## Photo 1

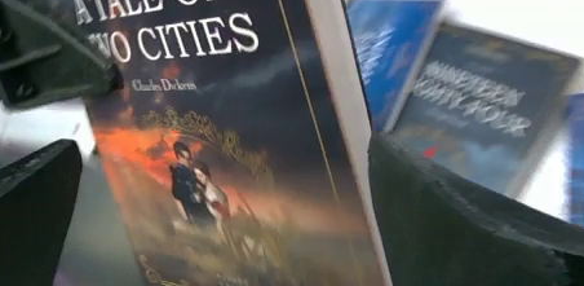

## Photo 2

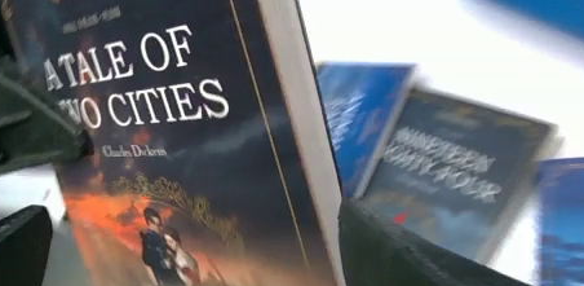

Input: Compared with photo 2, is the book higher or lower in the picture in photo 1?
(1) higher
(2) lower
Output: 1
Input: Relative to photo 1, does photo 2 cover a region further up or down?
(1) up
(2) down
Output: 1
